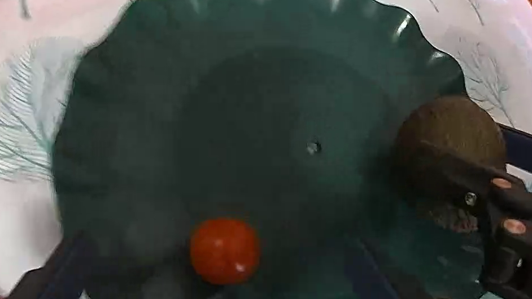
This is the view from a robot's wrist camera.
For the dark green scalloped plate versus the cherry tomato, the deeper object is the dark green scalloped plate.
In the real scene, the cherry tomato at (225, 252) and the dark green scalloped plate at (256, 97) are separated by 8.4 cm, point to point.
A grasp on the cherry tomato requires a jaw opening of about 2.6 cm.
